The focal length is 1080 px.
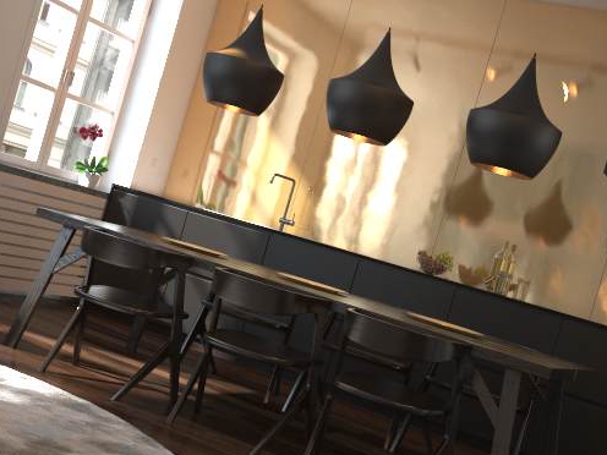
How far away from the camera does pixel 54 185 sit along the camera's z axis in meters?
6.88

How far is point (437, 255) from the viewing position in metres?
6.68

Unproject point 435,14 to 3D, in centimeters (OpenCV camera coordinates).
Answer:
(88, -144, 740)

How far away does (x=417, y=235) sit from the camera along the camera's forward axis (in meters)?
7.25

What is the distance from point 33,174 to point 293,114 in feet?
6.50

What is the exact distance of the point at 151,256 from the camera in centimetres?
456

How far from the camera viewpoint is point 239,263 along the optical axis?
5.31 metres

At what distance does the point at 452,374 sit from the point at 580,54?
7.35ft

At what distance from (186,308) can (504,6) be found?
288 cm

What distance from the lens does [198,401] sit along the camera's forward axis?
478cm

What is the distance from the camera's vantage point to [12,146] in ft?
164

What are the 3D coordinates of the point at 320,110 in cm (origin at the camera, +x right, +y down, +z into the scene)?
(11, -82, 765)

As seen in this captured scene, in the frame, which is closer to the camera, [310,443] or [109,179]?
[310,443]

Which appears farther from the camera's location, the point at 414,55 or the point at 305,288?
the point at 414,55

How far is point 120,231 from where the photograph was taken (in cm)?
498

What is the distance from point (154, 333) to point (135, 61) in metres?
2.00

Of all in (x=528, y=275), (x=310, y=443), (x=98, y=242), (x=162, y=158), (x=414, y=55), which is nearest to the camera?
(x=310, y=443)

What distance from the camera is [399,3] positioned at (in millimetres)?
7510

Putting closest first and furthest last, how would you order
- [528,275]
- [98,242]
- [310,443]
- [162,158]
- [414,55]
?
[310,443] → [98,242] → [528,275] → [414,55] → [162,158]

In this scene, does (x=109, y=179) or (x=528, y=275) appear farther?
(x=109, y=179)

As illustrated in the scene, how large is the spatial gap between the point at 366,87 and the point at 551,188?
2.42 m

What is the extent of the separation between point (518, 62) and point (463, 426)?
2.42m

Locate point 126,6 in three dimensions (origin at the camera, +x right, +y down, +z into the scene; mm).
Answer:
(-8874, -11071, 53914)
